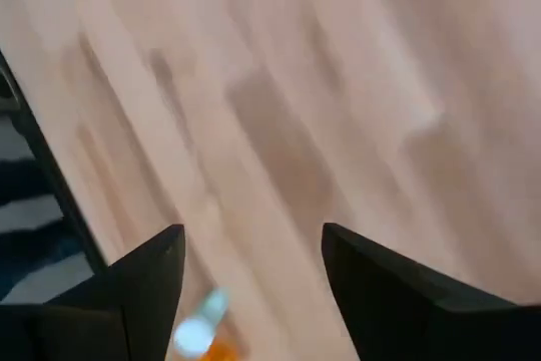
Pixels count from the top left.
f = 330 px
Question: How far away along the pointing direction is the white cap located at (194,334) from the gripper fingertips? No need to be exact.
Answer: 9cm

Question: how far sideways is the white cap located at (194,334) from the tool tip
No need to be exact.
Answer: 3cm left

